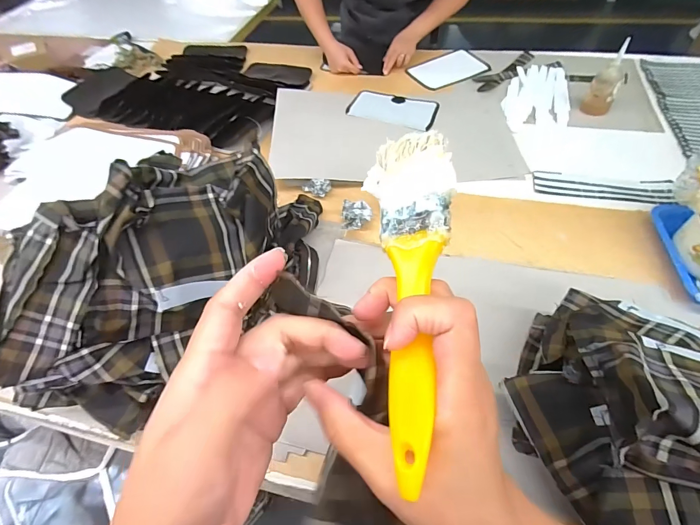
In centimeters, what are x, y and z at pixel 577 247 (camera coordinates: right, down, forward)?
(41.3, -2.7, 63.8)

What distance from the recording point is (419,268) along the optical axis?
173 mm

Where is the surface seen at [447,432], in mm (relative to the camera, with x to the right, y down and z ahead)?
(41, 72, 149)

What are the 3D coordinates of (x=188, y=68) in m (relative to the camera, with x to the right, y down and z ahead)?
(-0.475, -0.570, 1.033)

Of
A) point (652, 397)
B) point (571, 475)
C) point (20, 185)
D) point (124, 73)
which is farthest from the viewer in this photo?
point (124, 73)

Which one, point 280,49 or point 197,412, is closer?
point 197,412

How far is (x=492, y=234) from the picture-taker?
0.673 m

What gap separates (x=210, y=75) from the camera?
1020 millimetres

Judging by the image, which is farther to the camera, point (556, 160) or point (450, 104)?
point (450, 104)

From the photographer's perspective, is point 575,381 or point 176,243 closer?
point 575,381

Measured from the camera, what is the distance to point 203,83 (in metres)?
1.003

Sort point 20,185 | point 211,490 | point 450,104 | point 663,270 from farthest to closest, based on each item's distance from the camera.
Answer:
point 450,104 > point 20,185 > point 663,270 > point 211,490

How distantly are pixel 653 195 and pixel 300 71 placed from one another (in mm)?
938

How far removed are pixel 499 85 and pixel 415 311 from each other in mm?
1043

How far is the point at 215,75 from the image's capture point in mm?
1018

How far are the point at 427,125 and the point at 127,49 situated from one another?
1086mm

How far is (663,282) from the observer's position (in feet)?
1.845

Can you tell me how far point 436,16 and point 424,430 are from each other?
46.31 inches

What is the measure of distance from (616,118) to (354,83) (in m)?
0.680

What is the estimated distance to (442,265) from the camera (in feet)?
1.989

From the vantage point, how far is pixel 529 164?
2.559 ft

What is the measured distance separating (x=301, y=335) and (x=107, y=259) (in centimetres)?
31.5

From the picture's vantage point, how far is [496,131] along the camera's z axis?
860 mm
